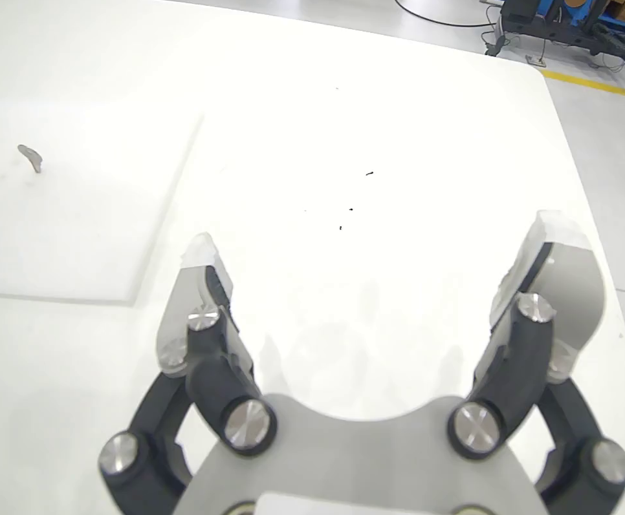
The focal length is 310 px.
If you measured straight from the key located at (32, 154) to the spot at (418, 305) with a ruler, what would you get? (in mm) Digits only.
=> 335
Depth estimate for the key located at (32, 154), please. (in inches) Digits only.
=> 10.4
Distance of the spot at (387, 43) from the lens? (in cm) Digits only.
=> 37.2
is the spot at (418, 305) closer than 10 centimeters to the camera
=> Nope
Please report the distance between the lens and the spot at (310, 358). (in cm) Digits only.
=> 20.8
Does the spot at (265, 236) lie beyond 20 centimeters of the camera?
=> Yep
